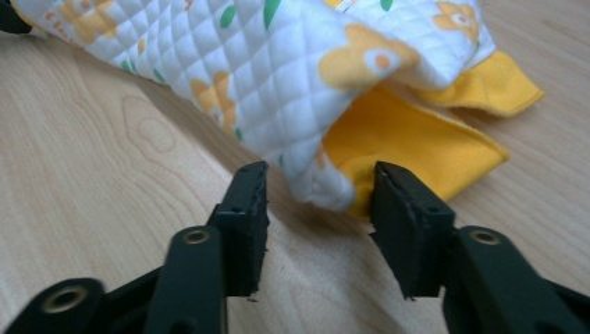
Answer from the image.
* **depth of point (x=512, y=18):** 19.0 cm
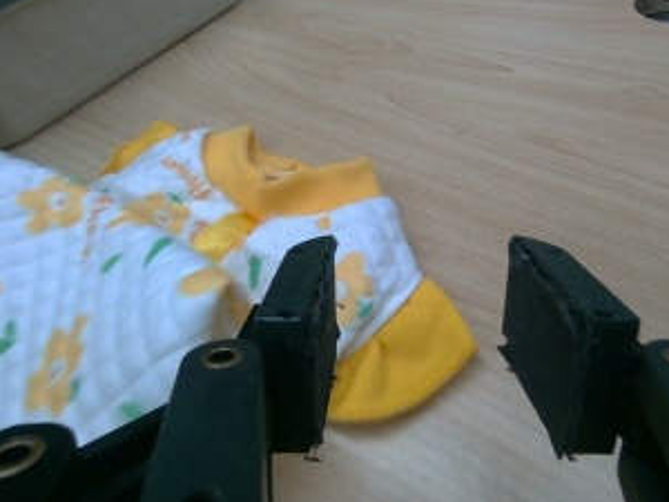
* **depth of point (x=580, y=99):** 24.4 cm
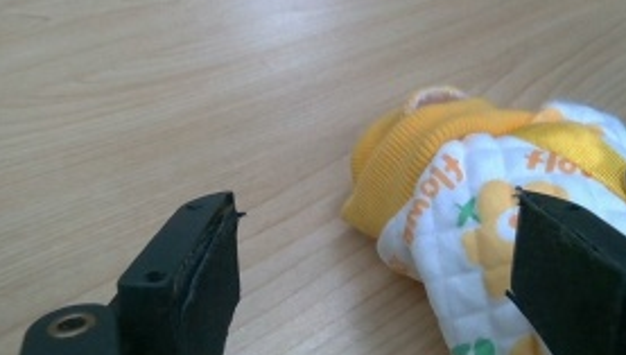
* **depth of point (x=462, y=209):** 13.3 cm
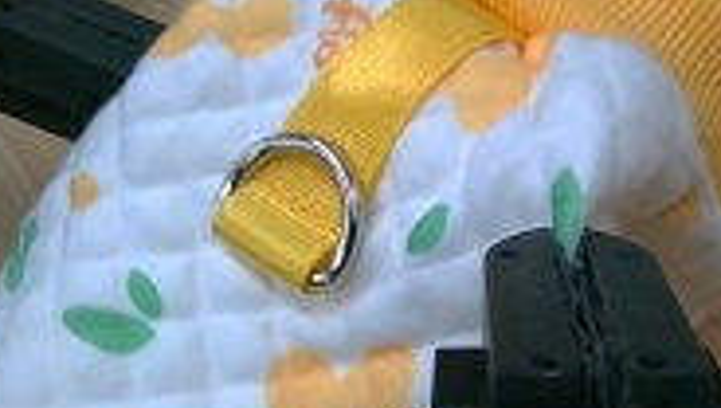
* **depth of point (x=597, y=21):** 11.2 cm
